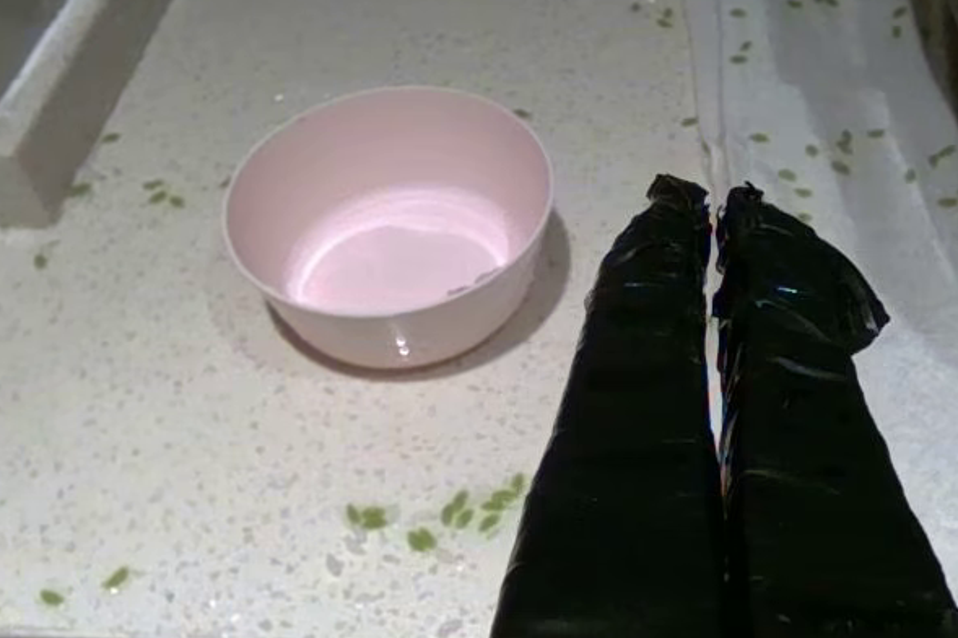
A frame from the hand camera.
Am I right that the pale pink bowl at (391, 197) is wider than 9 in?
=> No
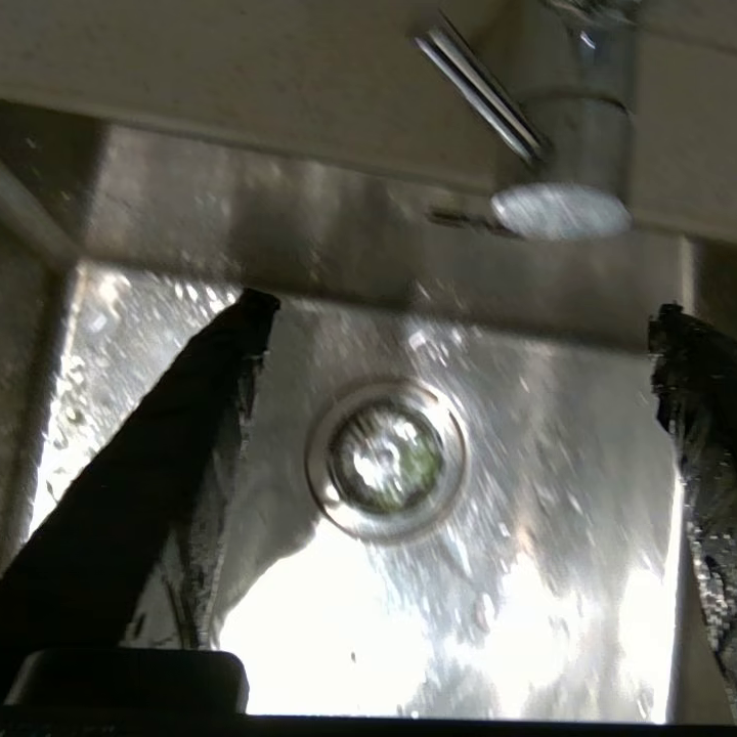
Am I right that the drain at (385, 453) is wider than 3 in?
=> Yes
